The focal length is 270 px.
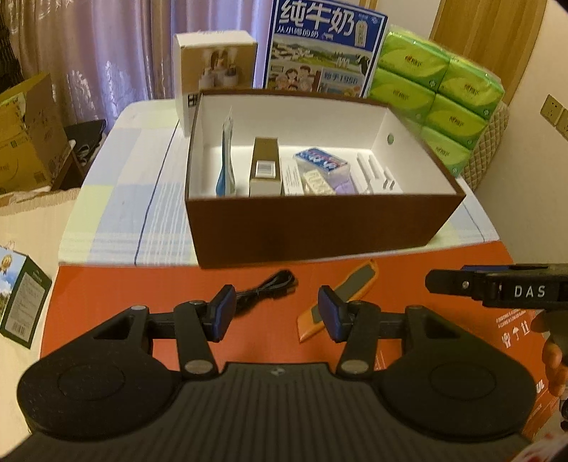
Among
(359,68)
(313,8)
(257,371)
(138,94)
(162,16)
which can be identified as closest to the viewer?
(257,371)

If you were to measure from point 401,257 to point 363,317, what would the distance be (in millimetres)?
311

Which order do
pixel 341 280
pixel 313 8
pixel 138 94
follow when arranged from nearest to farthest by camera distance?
1. pixel 341 280
2. pixel 313 8
3. pixel 138 94

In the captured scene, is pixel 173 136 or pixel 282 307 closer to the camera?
pixel 282 307

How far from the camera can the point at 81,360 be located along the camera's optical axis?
0.165 ft

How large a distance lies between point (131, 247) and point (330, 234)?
0.252 meters

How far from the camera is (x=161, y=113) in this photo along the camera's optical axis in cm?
50.1

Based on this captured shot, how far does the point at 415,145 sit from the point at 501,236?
2.623ft

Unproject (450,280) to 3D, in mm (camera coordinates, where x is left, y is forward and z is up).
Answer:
(-121, 165, -37)

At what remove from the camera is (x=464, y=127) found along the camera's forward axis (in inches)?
16.92

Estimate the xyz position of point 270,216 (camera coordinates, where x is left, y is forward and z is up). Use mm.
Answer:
(13, 250, 14)

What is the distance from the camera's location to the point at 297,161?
16.00 inches

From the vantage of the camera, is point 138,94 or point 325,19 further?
point 138,94

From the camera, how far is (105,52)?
3.014 ft

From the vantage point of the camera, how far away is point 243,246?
0.944 ft

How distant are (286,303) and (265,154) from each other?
0.621 feet

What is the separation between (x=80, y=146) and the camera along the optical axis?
1.036m

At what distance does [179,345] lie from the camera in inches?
2.75

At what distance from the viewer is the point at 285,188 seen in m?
0.354

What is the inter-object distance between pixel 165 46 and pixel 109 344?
1.386 meters

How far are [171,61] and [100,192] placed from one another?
3.555ft

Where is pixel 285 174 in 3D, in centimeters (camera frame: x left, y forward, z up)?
(-0.2, 37.2, 8.0)

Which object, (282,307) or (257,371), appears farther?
(282,307)
